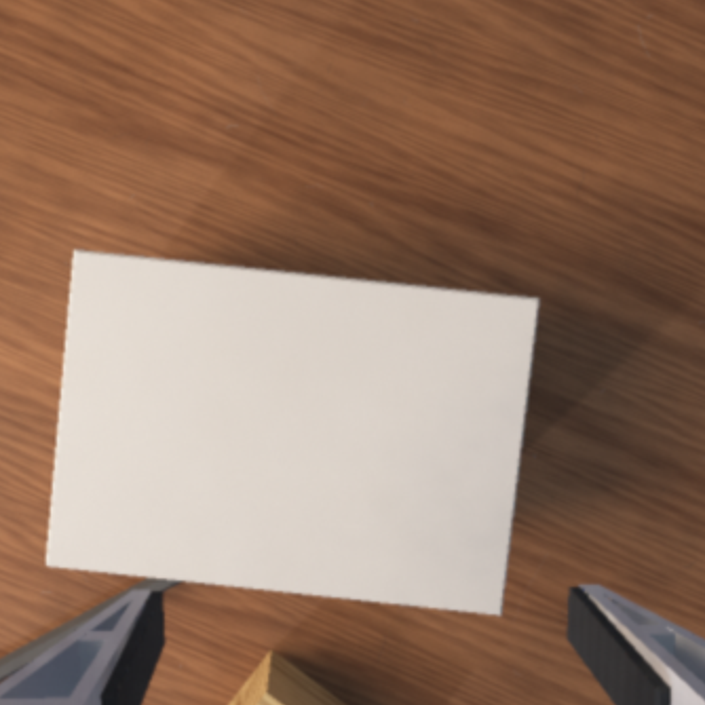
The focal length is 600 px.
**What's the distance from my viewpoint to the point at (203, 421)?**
6.7 inches

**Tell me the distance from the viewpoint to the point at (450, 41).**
9.7 inches

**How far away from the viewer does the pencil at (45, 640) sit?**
9.4 inches

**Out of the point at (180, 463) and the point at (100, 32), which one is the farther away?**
the point at (100, 32)

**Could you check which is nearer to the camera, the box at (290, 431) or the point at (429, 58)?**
the box at (290, 431)

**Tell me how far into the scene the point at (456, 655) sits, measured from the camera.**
10.2 inches

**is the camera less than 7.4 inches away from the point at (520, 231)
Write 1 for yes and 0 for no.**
0

